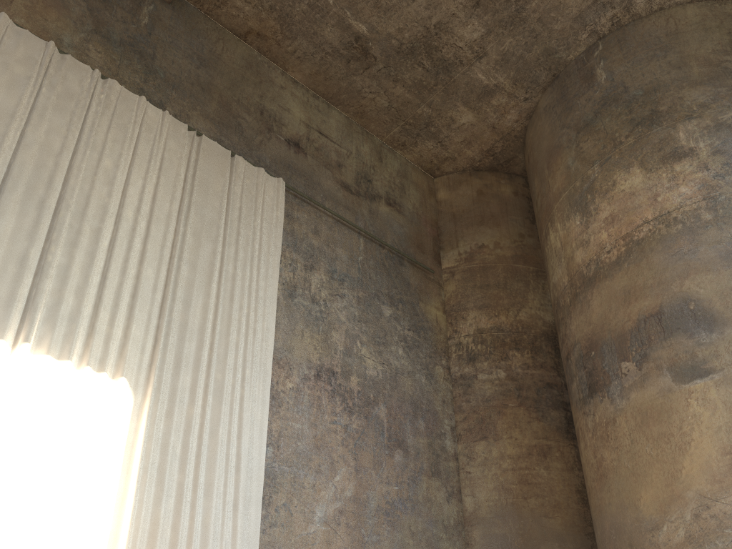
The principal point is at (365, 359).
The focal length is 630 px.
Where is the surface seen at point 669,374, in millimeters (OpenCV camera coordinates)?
(3934, 191, 8145)

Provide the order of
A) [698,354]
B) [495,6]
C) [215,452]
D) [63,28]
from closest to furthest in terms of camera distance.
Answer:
1. [215,452]
2. [698,354]
3. [63,28]
4. [495,6]

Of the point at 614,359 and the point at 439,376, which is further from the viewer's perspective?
the point at 439,376

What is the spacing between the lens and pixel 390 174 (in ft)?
42.0

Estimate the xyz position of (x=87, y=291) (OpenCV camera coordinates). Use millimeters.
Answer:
(-3111, -761, 7019)

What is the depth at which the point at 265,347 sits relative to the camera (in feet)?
28.0

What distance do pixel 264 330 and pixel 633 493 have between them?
17.6 feet

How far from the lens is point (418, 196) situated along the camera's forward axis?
13.2 metres

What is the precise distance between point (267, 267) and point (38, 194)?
10.1 feet

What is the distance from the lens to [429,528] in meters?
9.59

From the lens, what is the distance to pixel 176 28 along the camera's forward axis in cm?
1001

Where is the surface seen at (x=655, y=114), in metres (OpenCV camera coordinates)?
(4.50, -3.81, 9.78)

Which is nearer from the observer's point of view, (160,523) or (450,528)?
(160,523)

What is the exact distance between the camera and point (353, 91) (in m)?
12.0

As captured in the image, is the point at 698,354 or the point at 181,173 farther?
the point at 181,173

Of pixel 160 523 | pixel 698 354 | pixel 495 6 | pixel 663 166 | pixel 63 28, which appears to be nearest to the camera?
pixel 160 523

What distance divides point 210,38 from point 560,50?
6161 mm

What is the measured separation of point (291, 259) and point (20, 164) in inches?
154

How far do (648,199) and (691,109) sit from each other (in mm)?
1632

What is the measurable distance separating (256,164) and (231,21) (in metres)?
2.81

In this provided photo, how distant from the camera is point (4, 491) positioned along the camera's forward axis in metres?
5.74

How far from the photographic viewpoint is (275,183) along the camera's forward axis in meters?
9.97

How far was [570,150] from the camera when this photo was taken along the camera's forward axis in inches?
429
